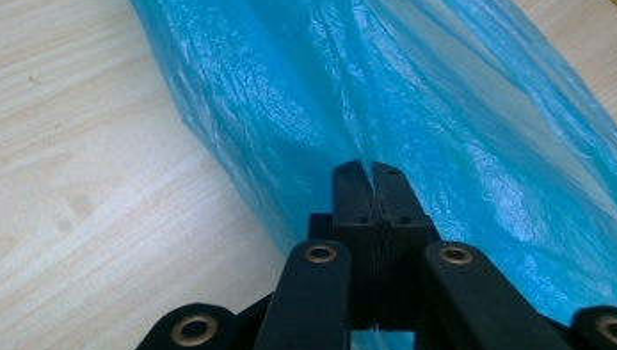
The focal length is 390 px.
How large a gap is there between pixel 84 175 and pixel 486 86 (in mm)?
174

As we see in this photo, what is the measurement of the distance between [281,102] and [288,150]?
0.02 metres

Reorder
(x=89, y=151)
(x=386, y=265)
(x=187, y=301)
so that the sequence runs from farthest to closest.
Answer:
1. (x=89, y=151)
2. (x=187, y=301)
3. (x=386, y=265)

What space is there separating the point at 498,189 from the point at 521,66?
0.243 ft

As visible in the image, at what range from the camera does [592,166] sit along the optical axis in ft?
0.51

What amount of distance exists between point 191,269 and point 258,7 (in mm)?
113

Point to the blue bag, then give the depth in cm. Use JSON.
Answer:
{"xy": [454, 107], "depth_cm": 15.9}

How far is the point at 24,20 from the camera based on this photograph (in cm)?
19.3

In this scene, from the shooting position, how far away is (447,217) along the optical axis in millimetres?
133

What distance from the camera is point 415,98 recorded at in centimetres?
15.7

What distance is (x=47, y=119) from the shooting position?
0.17m

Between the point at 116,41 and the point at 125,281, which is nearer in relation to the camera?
the point at 125,281

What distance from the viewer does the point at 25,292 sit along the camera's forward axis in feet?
0.46

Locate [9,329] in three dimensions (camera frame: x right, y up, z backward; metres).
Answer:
(-0.100, -0.052, -0.135)

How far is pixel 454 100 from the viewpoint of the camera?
16.2cm

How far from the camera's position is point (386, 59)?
0.16 meters

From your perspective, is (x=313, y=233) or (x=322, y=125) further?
(x=322, y=125)

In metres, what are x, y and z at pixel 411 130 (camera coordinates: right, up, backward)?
(0.040, 0.017, -0.149)
